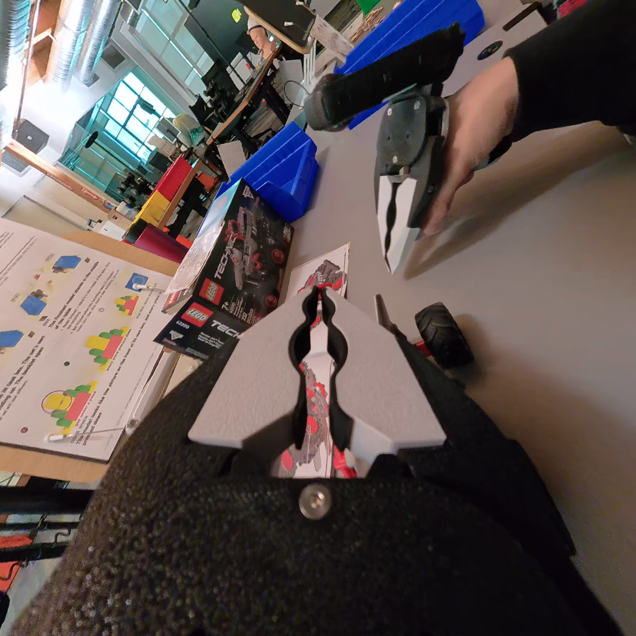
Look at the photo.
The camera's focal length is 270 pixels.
* **pixel (159, 155) camera depth (inches):** 196.6
* **pixel (231, 424)/pixel (120, 446) farther from lens:** pixel (120, 446)
* **more distant: pixel (231, 115) or pixel (621, 103):** pixel (231, 115)
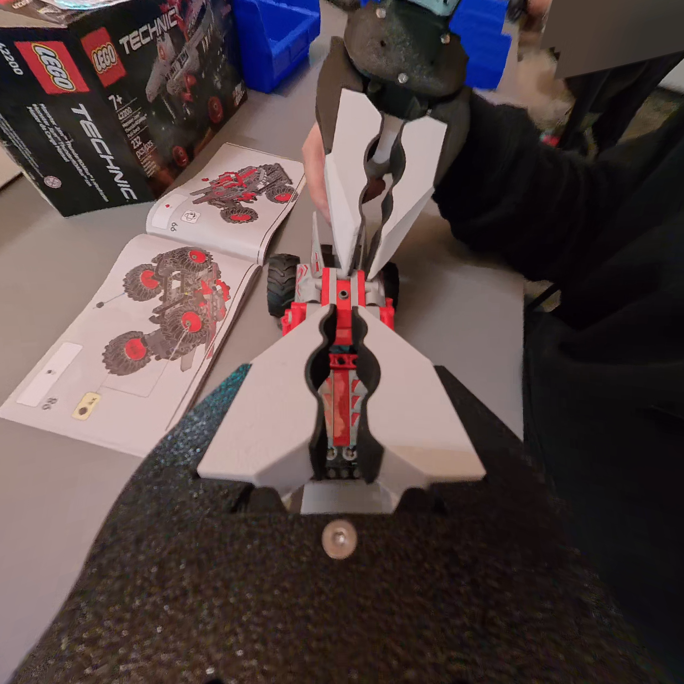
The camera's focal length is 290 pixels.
* **pixel (160, 164) camera depth (inches):** 12.6
* **pixel (263, 371)/pixel (522, 82) farther from lens:** pixel (522, 82)
* **more distant: pixel (345, 376) or pixel (41, 281):** pixel (41, 281)
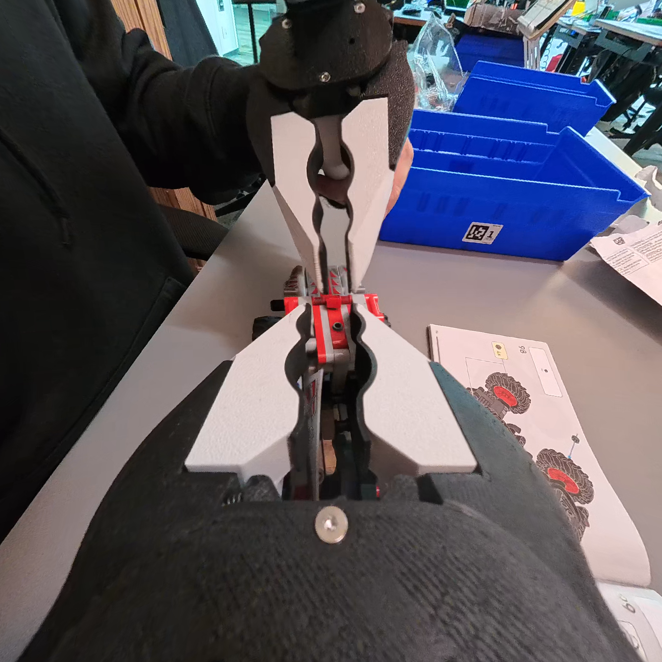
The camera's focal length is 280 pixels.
* **pixel (396, 181) camera depth (inches):** 7.2
* **pixel (204, 137)/pixel (174, 181) farther from lens:** pixel (174, 181)
* **more distant: pixel (210, 303) or pixel (296, 123):** pixel (210, 303)
